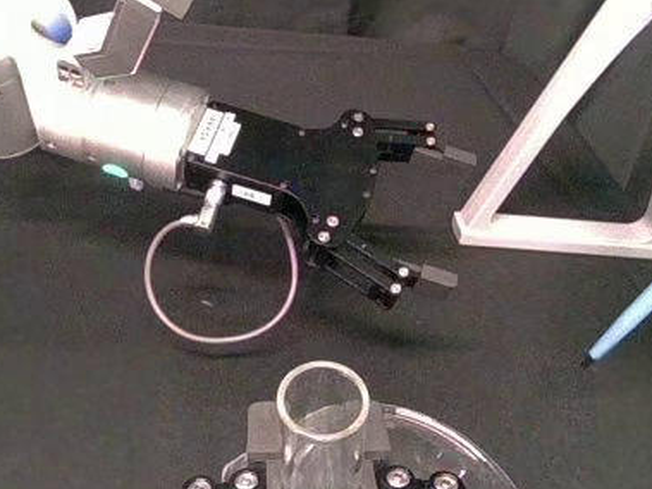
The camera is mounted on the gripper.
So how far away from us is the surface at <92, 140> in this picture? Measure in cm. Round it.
33 cm

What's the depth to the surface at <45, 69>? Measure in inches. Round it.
13 in

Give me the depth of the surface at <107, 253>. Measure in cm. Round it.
44 cm

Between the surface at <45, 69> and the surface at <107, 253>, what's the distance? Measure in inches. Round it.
6 in

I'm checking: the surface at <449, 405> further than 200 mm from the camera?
yes

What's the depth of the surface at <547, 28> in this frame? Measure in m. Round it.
0.79 m

